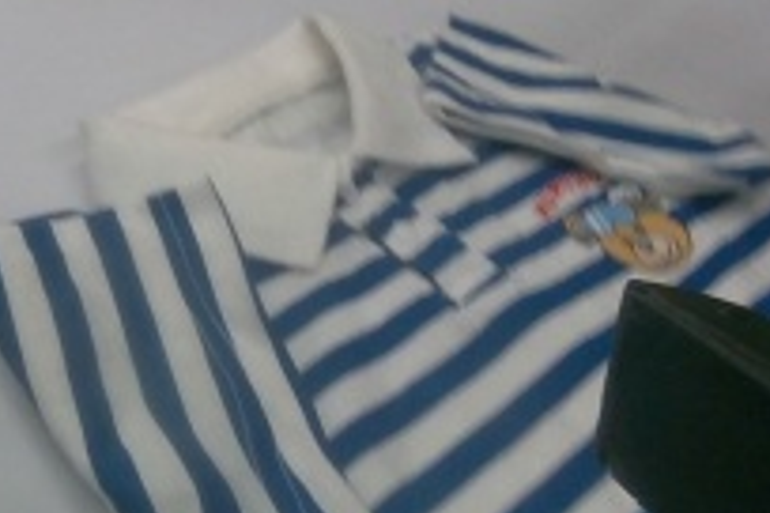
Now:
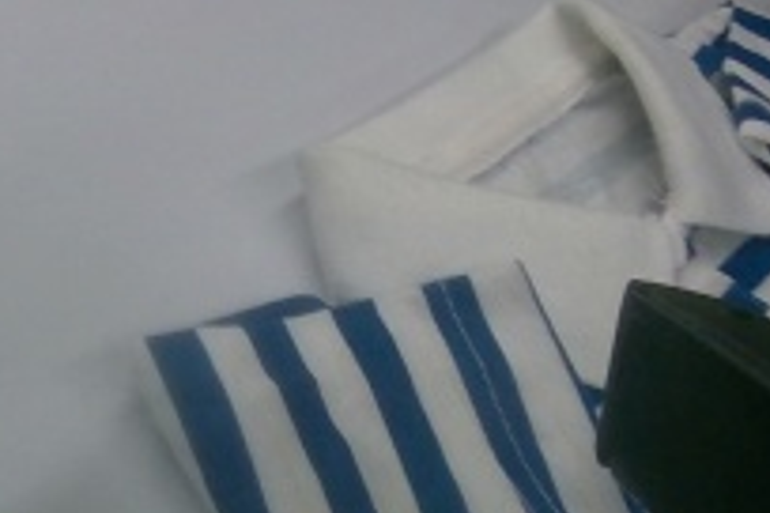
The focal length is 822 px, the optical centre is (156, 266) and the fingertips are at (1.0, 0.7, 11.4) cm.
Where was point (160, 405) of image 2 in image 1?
out of view
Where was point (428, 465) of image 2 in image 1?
[134, 302]
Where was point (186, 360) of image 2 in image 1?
out of view
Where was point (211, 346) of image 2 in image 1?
out of view
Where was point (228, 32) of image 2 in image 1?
[61, 45]
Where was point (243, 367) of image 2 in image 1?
[11, 244]
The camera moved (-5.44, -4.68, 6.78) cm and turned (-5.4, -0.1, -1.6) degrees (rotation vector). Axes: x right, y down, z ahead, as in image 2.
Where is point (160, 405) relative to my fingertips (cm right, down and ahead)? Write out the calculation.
Same point in image 1: out of view, so can't triangulate
Estimated depth ≈ 15.1 cm
Right of the camera = (x - centre x) * depth / focal length = (160 - 156) * 15.1 / 822 = 0.1 cm
Down from the camera = (y - centre y) * depth / focal length = (405 - 266) * 15.1 / 822 = 2.6 cm
Offset = (right, down, depth) - fingertips = (0.1, 2.6, 15.1) - (1.0, 0.7, 11.4) = (-0.9, 1.9, 3.7) cm
Between the fingers? no
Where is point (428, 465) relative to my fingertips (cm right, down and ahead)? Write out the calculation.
Same point in image 1: (134, 302)
Lens distortion: small
Without the rotation = (134, 302) rotated by (5.4, 0.1, 1.6) degrees = (136, 224)
Disparity in x = 136 - 428 = -292 px
Pixels from centre = 136 - 156 = -20 px
Depth = (focal length * move right - pixels from centre * move ahead) / disparity = (822 * (-5.44) - (-20) * 6.78) / (-292) = (-4471.68 - (-135.6)) / (-292) = -4336.08 / (-292) = 14.8 cm
Right of the camera = (x - centre x) * depth / focal length = (428 - 156) * 14.8 / 822 = 4.9 cm
Down from the camera = (y - centre y) * depth / focal length = (465 - 266) * 14.8 / 822 = 3.6 cm
Offset = (right, down, depth) - fingertips = (4.9, 3.6, 14.8) - (1.0, 0.7, 11.4) = (3.9, 2.9, 3.4) cm
Between the fingers? no
